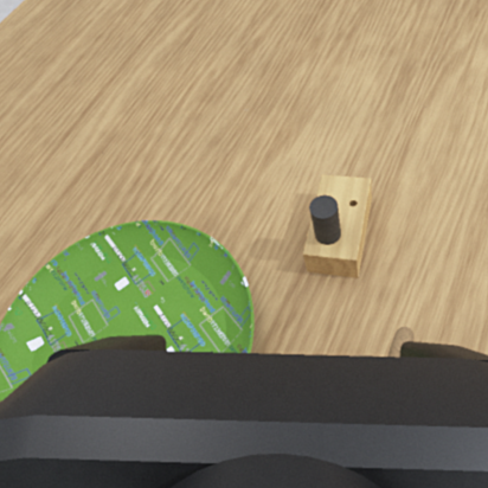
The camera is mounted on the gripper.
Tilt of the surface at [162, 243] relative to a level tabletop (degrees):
31
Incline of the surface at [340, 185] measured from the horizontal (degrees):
0
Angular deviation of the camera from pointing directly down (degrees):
35
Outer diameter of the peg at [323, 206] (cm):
1.9
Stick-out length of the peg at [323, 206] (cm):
3.3
